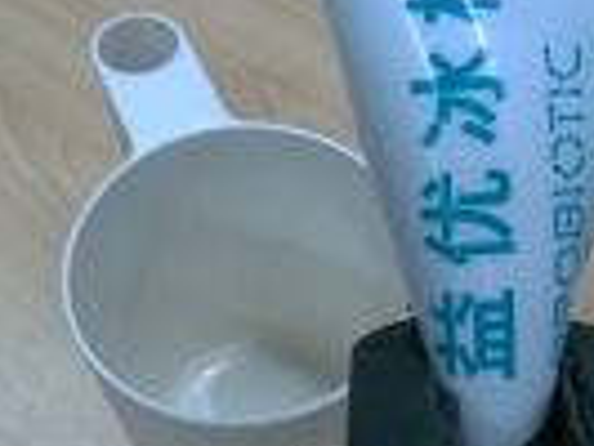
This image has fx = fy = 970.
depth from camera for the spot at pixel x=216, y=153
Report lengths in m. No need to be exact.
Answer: 0.23 m.
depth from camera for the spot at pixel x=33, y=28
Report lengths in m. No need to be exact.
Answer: 0.39 m.
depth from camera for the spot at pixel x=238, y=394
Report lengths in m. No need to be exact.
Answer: 0.29 m.
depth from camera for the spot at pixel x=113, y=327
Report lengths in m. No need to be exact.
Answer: 0.24 m.
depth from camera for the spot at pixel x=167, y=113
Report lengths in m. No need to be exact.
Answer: 0.23 m.
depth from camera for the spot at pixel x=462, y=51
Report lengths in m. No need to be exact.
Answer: 0.08 m.
